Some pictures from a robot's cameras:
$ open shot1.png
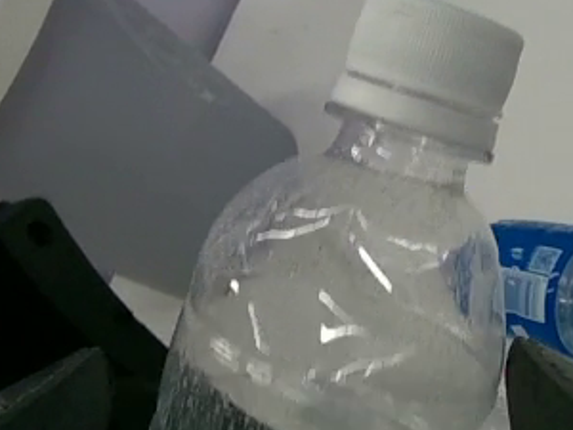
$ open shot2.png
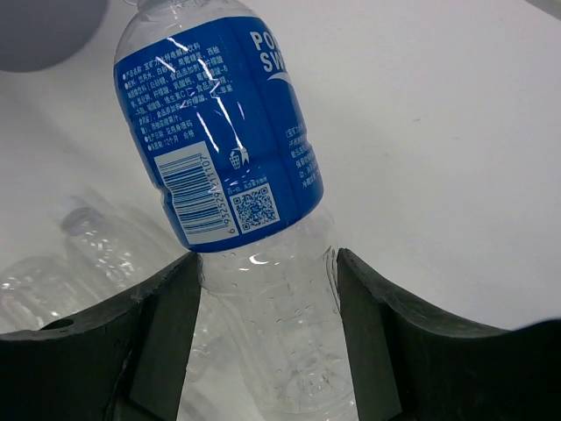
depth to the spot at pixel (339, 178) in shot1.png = 5.2 in
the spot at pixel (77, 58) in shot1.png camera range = 20.7 in
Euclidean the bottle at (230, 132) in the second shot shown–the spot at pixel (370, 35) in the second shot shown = 13.7 in
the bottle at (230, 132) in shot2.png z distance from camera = 4.3 in
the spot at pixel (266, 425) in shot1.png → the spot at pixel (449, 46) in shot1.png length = 2.8 in
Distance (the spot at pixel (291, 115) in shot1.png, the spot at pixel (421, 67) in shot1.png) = 23.9 in
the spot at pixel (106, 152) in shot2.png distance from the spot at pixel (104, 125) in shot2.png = 1.3 in
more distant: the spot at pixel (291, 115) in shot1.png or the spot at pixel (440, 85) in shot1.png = The spot at pixel (291, 115) in shot1.png
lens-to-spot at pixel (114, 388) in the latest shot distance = 2.9 in
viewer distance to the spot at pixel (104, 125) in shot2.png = 15.2 in
